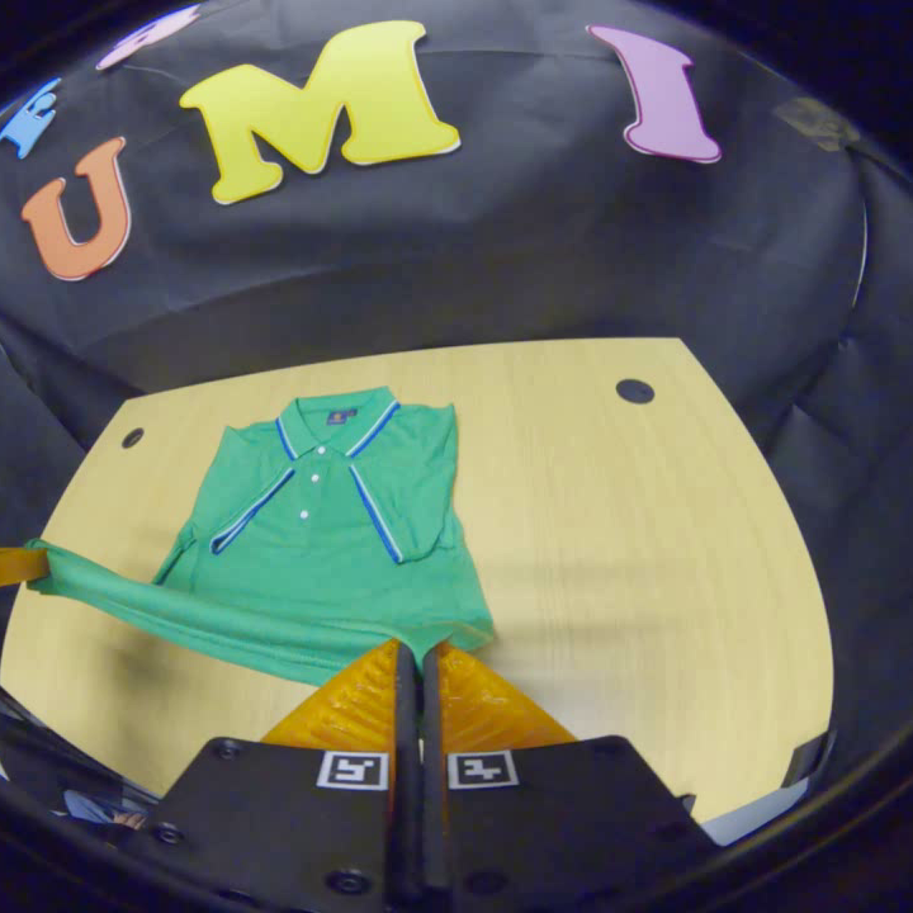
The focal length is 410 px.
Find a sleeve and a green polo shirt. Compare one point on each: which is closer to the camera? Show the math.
Sleeve: at (408, 473), depth: about 46.0 cm
Green polo shirt: at (318, 566), depth: about 39.3 cm
Comparison: 39.3 < 46.0
Answer: green polo shirt
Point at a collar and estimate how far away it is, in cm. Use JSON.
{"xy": [375, 403], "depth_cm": 55.9}
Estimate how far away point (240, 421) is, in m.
0.598
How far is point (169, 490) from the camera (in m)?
0.513
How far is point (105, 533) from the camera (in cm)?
47.1
